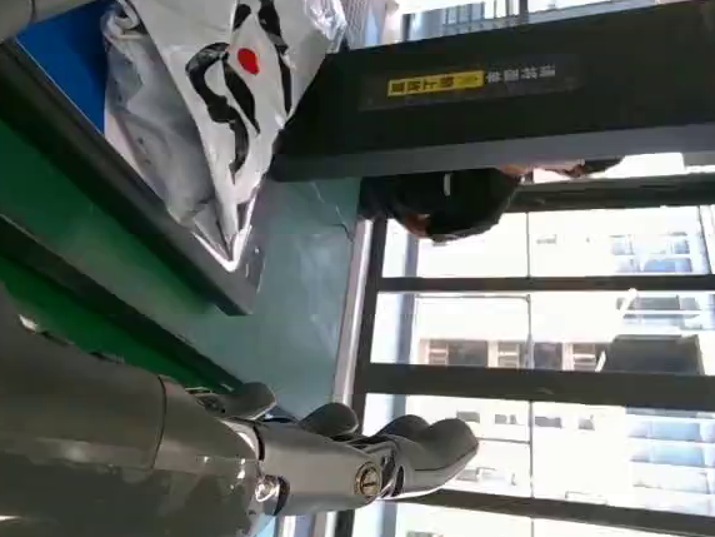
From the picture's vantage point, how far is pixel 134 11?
11.58 inches

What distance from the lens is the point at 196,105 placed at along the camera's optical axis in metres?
0.33

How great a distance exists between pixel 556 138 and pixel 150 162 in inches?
13.41

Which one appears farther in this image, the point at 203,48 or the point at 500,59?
the point at 500,59

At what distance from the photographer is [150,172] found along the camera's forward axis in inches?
13.75

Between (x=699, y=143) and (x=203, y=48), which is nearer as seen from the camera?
(x=203, y=48)

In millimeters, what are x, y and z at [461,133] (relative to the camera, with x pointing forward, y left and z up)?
(516, -98, 127)

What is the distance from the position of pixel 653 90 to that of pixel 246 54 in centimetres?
34.2

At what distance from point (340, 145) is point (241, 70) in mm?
191

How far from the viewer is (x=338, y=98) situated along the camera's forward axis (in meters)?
0.58

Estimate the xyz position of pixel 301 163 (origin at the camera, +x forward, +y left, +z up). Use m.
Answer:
(0.565, 0.058, 0.109)

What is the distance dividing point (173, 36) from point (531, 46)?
0.37 metres

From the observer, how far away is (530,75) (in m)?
0.52

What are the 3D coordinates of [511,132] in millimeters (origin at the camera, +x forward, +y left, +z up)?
(498, -140, 124)

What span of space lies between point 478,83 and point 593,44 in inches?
4.24

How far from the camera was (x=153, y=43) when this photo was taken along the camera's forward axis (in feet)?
0.99

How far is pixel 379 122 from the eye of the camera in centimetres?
55.2

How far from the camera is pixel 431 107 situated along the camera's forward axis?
54.2 centimetres

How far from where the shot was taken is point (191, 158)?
1.151ft

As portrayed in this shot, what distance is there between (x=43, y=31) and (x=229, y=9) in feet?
0.38
